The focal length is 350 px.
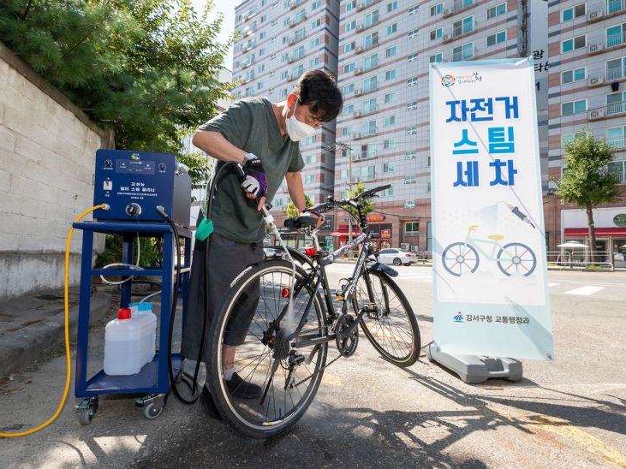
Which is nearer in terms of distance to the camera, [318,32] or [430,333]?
[430,333]

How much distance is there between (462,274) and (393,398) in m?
1.02

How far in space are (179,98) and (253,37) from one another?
51.7 metres

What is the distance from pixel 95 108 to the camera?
527cm

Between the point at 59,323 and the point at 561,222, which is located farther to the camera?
the point at 561,222

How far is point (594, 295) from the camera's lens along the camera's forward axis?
7699 mm

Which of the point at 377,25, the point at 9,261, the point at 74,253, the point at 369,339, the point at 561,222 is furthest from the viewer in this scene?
the point at 377,25

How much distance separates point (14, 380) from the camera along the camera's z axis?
226 centimetres

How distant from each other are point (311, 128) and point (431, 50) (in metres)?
35.6

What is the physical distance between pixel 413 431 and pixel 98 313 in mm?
3623

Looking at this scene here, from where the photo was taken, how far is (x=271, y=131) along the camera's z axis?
7.03 ft

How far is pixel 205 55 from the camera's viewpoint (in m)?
7.46

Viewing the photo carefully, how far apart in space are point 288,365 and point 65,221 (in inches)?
179

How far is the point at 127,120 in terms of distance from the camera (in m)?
5.37

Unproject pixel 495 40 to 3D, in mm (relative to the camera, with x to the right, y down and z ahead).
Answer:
(15102, -16054, 28524)

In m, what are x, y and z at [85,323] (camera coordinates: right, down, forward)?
(-1.21, 0.47, 1.83)

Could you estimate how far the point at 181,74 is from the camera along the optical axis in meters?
5.84

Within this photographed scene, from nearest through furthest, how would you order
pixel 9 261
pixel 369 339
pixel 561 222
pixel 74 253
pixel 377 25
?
pixel 369 339, pixel 9 261, pixel 74 253, pixel 561 222, pixel 377 25

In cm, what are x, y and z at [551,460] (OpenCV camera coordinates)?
(108, 102, 156)

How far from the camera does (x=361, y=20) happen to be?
3736 cm

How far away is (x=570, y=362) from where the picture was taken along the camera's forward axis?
3.05 meters

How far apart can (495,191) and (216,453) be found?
2392mm

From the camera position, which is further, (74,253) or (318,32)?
(318,32)
